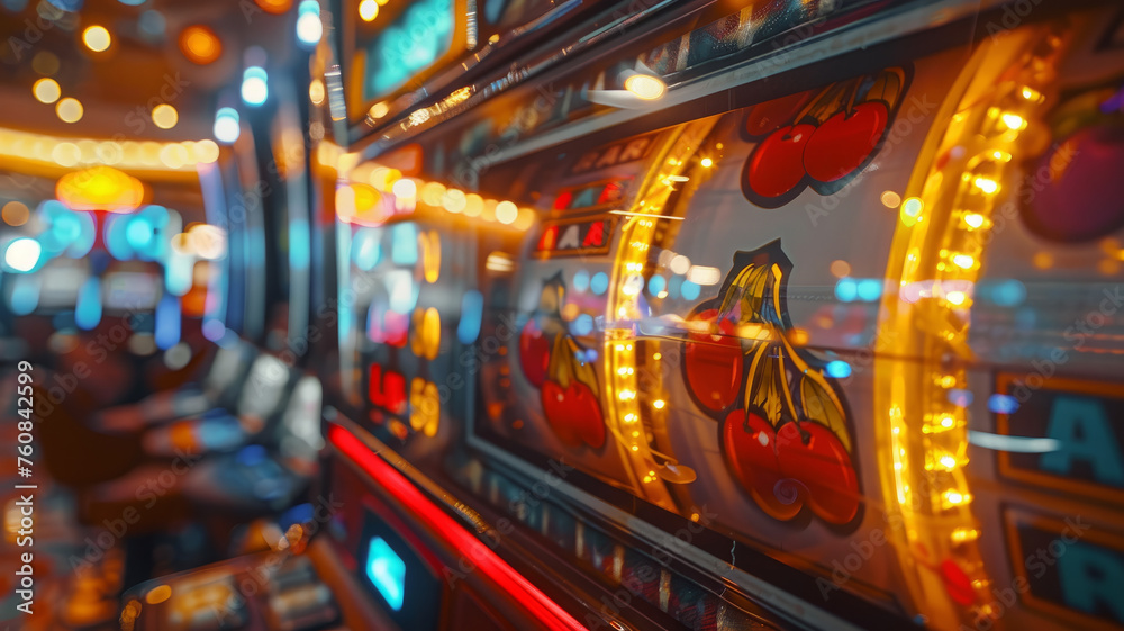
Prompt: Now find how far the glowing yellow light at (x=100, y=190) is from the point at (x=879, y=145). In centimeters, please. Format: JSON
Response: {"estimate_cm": 527}

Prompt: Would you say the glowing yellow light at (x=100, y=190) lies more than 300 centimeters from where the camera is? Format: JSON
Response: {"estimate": true}

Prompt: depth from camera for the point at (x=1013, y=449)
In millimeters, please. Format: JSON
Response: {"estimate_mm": 630}

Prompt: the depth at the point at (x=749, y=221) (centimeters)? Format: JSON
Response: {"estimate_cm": 81}

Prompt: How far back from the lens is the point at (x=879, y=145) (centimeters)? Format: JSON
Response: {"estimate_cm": 71}

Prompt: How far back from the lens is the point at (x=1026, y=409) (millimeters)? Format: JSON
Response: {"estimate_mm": 622}

